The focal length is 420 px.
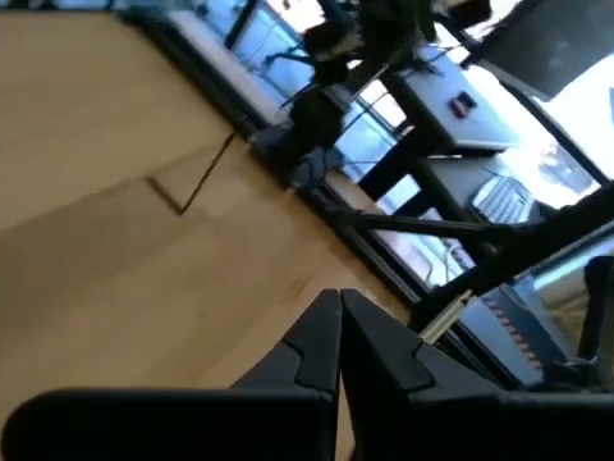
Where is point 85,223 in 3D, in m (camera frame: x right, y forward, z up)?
(-0.247, 0.454, 0.008)

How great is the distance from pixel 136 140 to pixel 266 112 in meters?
0.457

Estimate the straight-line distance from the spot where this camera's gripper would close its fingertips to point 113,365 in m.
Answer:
0.355

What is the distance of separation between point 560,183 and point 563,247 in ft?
10.136

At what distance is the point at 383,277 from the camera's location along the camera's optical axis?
2.376 ft

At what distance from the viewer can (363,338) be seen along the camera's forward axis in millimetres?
77

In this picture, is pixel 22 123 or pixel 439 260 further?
pixel 439 260

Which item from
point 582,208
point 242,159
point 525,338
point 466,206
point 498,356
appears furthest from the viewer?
point 525,338

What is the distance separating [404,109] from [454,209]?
0.272 metres

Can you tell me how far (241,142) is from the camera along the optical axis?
716 millimetres

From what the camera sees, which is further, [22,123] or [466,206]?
[466,206]

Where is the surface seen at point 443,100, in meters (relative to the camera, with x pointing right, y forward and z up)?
(0.352, 1.079, 0.336)

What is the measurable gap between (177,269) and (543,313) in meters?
3.432

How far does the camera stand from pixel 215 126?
45.4 centimetres

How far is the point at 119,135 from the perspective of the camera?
1.187 feet

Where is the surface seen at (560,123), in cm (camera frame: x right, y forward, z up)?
(188.6, 310.0, 79.4)

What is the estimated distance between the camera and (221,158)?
66.2 cm

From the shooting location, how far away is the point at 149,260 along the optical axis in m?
0.476

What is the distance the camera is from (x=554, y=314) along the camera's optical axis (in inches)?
129.69

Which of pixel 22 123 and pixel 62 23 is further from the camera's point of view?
pixel 62 23

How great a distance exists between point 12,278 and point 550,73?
122.9 centimetres

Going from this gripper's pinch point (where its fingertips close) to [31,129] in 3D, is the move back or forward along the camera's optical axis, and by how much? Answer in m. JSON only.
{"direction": "forward", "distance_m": 0.202}

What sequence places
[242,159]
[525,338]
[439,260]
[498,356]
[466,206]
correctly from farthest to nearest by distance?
[525,338] → [466,206] → [439,260] → [498,356] → [242,159]

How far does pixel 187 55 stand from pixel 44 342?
574mm

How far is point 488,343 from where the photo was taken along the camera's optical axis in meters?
0.773

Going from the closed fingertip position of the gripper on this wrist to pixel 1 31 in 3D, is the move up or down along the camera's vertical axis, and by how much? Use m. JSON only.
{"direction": "up", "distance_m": 0.193}

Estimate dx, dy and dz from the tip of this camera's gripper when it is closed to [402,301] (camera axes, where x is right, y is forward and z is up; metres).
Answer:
(0.158, 0.616, -0.104)
